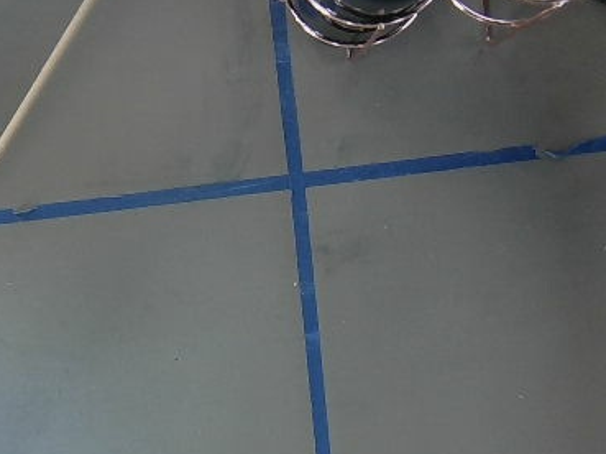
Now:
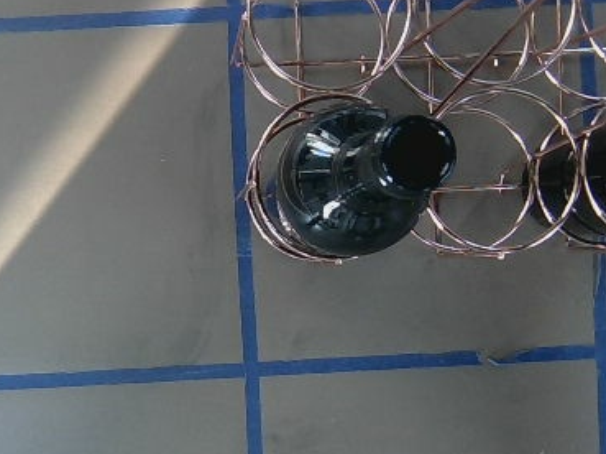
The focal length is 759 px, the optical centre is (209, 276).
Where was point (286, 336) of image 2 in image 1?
[331, 143]
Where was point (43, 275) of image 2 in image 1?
[78, 98]
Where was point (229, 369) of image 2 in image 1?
[273, 182]
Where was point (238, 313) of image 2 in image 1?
[280, 123]
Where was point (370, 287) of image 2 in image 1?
[417, 85]
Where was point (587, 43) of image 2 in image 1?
out of view
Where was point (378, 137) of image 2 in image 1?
out of view
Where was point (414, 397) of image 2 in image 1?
[468, 198]
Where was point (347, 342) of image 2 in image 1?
[395, 146]
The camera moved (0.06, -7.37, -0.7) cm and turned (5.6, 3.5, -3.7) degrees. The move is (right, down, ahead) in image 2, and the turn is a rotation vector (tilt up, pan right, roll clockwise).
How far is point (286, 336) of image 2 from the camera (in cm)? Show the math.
Same point in image 1: (331, 143)
Lens distortion: small
With the camera's turn undone = (331, 143) rotated by (-5.6, -3.5, 3.7) degrees = (288, 226)
Parallax in y = 226 - 336 = -110 px
Pixels from centre = 226 - 276 = -50 px
Depth = (focal length × move down - pixels from centre × move ahead) / parallax = (759 × (-7.37) - (-50) × (-0.7)) / (-110) = (-5593.83 - 35) / (-110) = -5628.83 / (-110) = 51.2 cm
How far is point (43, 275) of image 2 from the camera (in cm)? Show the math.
Same point in image 1: (78, 98)
Lens distortion: small
With the camera's turn undone = (78, 98) rotated by (-5.6, -3.5, 3.7) degrees = (42, 164)
Parallax in y = 164 - 275 = -111 px
Pixels from centre = 164 - 276 = -112 px
Depth = (focal length × move down - pixels from centre × move ahead) / parallax = (759 × (-7.37) - (-112) × (-0.7)) / (-111) = (-5593.83 - 78.4) / (-111) = -5672.23 / (-111) = 51.1 cm
